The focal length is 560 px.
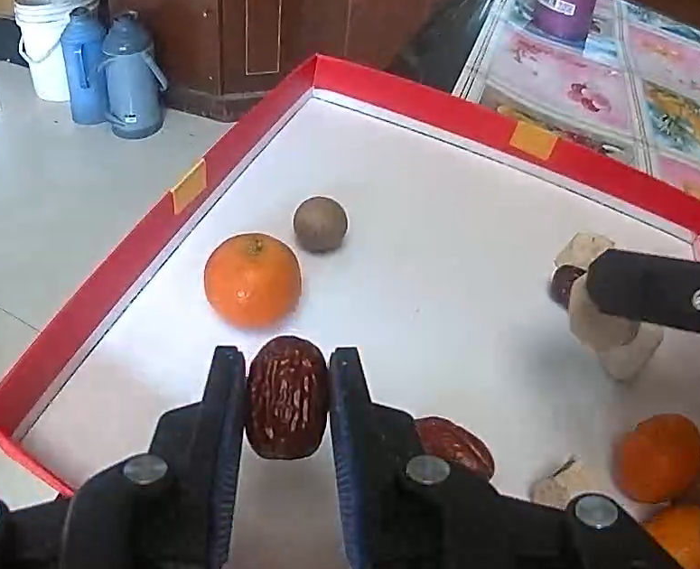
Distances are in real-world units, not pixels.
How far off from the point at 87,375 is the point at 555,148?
256mm

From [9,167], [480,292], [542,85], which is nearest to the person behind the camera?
[480,292]

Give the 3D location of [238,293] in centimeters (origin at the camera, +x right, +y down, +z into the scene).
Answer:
(-3.7, 0.3, 18.4)

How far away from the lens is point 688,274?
130 millimetres

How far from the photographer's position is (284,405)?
0.111 meters

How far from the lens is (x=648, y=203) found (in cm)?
28.5

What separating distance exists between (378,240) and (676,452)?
15.1cm

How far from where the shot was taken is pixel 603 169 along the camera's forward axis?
0.935 feet

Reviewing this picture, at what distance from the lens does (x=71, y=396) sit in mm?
170

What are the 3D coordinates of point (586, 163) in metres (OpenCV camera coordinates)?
(0.134, -0.063, 0.287)

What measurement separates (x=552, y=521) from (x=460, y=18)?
0.490 m

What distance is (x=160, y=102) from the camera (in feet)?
4.938

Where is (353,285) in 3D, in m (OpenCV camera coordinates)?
(0.001, 0.001, 0.224)

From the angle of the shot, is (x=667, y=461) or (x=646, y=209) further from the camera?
(x=646, y=209)

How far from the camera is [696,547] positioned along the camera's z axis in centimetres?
14.2

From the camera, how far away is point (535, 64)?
434 mm

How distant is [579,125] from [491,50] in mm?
105

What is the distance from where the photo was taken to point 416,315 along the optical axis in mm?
220

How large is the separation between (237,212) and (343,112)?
0.106 m

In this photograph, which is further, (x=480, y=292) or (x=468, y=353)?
(x=480, y=292)

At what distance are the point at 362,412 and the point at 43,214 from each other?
1.418 meters

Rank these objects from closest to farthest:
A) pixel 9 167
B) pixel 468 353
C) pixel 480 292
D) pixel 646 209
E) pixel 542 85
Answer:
pixel 468 353 < pixel 480 292 < pixel 646 209 < pixel 542 85 < pixel 9 167
